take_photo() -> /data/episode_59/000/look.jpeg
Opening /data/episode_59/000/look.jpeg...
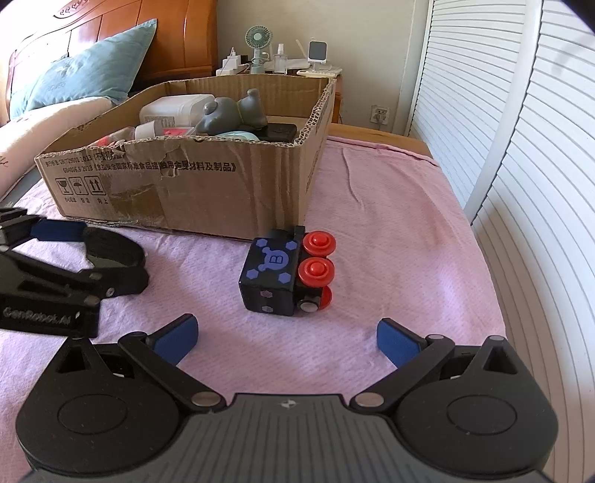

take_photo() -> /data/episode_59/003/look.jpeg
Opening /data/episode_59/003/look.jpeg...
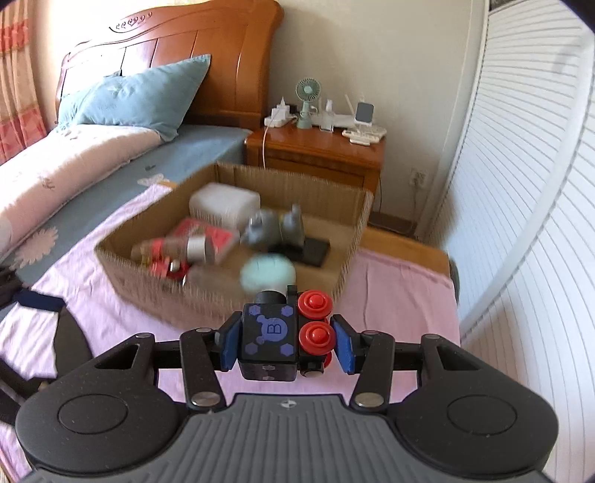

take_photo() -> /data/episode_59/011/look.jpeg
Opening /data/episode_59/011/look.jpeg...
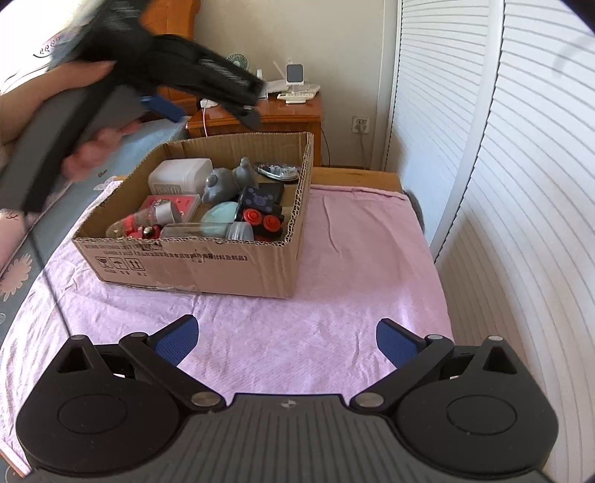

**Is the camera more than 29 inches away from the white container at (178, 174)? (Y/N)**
N

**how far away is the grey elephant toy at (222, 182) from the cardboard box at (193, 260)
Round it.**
approximately 5 inches

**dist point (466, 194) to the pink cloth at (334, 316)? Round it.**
approximately 17 inches

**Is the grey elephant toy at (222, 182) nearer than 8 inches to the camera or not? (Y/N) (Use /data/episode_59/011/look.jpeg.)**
N

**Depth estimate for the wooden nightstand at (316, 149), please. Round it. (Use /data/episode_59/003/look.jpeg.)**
approximately 33 inches

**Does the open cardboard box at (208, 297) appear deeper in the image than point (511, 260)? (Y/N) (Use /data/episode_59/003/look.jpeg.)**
N

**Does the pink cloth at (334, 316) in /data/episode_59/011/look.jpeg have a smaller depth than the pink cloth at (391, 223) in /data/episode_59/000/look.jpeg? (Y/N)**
N

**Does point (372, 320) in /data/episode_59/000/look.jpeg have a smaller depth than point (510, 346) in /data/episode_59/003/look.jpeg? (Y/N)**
Y

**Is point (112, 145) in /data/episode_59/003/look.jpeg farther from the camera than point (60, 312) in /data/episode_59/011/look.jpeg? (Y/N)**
Y

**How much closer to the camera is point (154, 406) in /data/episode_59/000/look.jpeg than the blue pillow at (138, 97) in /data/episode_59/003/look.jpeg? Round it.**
32 inches

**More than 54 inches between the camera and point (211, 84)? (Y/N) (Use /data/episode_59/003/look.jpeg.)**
N

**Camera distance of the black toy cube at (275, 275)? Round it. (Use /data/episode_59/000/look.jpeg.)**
approximately 6 inches

